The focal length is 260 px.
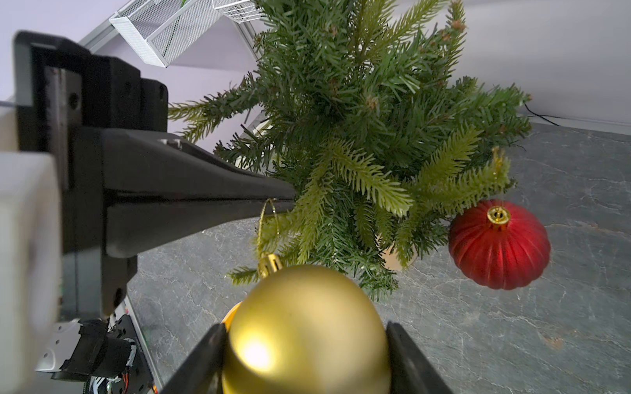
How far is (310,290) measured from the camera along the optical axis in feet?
0.267

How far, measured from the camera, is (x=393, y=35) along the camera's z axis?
0.196 meters

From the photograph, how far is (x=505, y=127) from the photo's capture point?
0.206 meters

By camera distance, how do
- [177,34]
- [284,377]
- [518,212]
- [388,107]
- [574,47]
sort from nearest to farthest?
[284,377] < [518,212] < [388,107] < [574,47] < [177,34]

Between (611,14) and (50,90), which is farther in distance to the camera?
(611,14)

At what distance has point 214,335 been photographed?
0.081m

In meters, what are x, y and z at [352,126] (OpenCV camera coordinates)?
(0.028, -0.050, 0.200)

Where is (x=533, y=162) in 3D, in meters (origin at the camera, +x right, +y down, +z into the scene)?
(0.331, -0.049, 0.419)

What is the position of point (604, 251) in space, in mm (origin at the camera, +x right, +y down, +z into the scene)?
(342, 61, 332)

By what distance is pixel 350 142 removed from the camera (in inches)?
8.00

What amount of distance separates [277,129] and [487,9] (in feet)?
1.320

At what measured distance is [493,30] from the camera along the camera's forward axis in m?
0.418

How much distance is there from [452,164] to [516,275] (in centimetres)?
7.6

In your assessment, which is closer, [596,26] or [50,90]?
[50,90]

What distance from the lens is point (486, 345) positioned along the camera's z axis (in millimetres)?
327

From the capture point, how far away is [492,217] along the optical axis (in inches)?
6.52

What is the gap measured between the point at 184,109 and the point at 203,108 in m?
0.015

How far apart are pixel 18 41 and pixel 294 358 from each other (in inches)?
4.71

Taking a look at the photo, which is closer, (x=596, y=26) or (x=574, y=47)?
(x=596, y=26)

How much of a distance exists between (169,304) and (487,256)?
0.609 m

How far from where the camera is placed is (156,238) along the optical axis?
0.100 metres

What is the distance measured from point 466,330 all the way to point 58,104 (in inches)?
16.52

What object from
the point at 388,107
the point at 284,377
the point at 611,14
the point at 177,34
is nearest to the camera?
the point at 284,377
